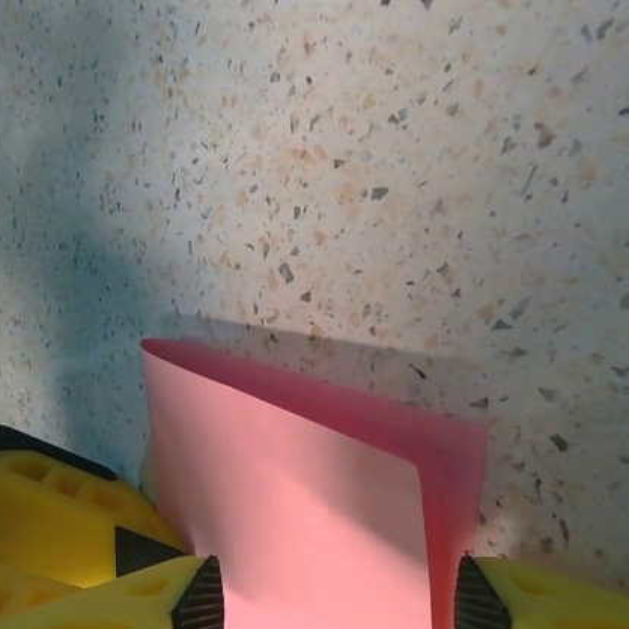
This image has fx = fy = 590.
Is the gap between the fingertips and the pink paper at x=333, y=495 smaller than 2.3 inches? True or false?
True.
